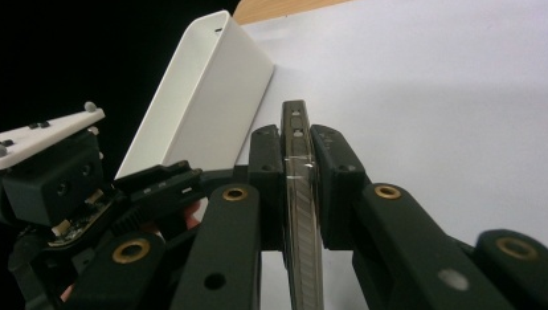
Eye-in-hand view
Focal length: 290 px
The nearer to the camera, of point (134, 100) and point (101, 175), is point (101, 175).
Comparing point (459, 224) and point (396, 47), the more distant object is point (396, 47).
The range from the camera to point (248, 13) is 53.6 centimeters.
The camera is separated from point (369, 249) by 6.9 centimeters.
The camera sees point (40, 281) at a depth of 13.5 centimeters.
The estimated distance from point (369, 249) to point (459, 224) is 16.0 centimeters.
